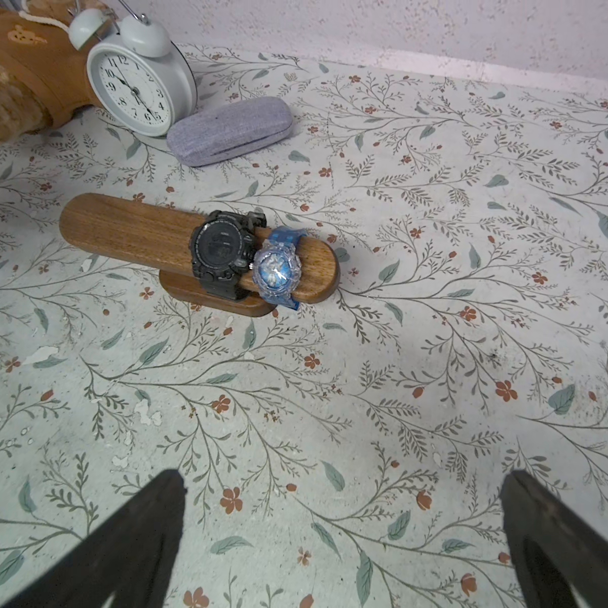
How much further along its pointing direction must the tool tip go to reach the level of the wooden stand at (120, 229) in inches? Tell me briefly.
That'd be 9.0 in.
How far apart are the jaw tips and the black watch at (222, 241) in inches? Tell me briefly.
About 8.8 in straight-line.
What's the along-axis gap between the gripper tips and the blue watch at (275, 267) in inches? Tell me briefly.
About 7.1 in, forward only.
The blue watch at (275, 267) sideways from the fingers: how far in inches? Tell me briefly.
Roughly 2.2 in to the left for the blue watch at (275, 267).
